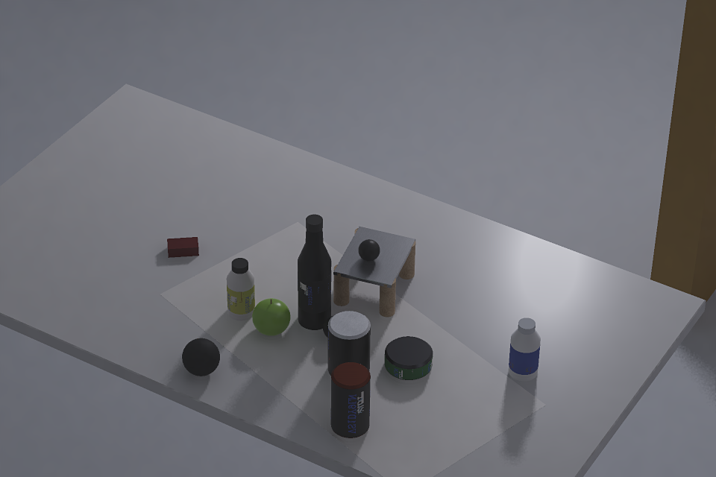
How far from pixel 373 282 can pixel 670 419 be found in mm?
1200

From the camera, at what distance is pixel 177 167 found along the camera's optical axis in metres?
4.13

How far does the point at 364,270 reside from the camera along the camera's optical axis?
3766mm

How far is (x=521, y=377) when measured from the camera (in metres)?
3.65

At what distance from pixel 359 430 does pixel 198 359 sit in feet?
1.03

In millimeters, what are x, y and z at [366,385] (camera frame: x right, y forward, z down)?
(14, 3475, 246)

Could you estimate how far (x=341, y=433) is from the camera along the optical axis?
3.53 m

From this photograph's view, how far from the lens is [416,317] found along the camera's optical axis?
3784 millimetres

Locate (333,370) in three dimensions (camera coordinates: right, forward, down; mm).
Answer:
(-42, 3498, 221)

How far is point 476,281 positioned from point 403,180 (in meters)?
1.52

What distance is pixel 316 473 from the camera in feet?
14.89

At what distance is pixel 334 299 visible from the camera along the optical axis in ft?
12.49

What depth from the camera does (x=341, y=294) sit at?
12.430 feet

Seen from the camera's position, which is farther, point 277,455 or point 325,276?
point 277,455

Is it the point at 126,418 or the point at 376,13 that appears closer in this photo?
the point at 126,418

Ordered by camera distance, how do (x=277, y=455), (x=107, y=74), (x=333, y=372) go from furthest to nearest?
1. (x=107, y=74)
2. (x=277, y=455)
3. (x=333, y=372)

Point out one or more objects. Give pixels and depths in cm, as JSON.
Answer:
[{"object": "ball", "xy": [201, 357], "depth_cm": 361.2}]

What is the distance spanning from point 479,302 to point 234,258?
18.52 inches
